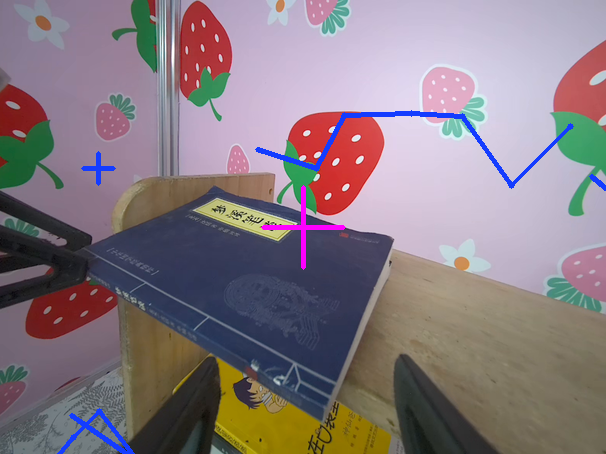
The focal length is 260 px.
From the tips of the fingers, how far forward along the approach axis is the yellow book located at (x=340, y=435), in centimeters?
around 7.5 cm
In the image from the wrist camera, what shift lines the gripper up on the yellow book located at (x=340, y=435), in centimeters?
right 3.5 cm; down 19.4 cm
